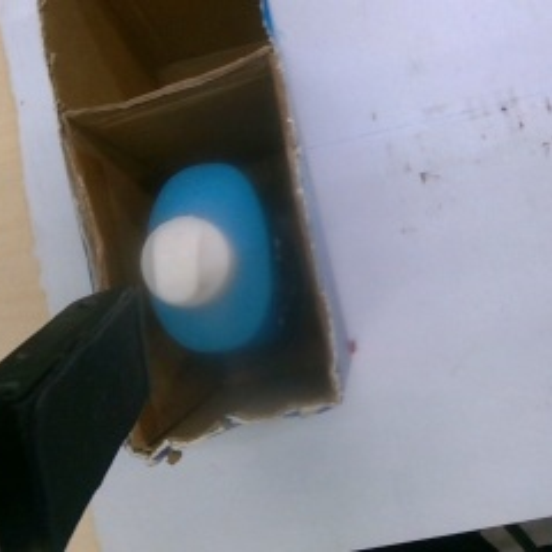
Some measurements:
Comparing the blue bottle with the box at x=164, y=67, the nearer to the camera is the blue bottle.
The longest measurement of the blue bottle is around 8.4 cm.
